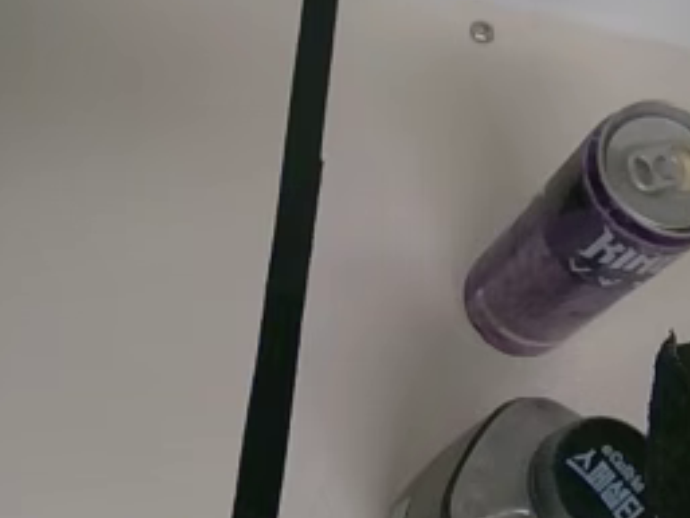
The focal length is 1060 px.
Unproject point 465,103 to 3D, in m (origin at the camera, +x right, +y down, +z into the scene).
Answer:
(0.063, -0.081, 0.553)

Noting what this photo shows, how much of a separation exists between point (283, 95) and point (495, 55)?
12.0cm

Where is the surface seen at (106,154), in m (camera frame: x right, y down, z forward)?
(-0.112, -0.049, 0.500)

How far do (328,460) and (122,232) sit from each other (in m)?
0.14

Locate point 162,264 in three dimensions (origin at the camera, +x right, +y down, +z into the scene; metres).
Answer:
(-0.083, 0.003, 0.486)

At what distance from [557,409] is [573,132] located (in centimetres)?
23.4

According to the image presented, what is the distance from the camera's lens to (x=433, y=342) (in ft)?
1.64

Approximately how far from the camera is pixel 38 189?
48.7cm

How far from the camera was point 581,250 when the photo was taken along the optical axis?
15.72 inches

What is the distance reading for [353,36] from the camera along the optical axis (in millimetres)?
553

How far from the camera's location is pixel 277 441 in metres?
0.47

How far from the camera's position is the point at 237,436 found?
46.4cm

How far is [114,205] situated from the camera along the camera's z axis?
19.36 inches

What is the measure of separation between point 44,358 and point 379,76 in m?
0.22

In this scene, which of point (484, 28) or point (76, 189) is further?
point (484, 28)

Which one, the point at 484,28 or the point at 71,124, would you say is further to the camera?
the point at 484,28

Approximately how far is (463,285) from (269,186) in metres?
0.10

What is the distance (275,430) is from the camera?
0.47 metres

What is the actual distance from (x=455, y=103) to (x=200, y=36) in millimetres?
134

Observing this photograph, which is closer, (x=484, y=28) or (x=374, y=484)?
(x=374, y=484)

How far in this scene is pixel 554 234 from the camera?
40.9cm
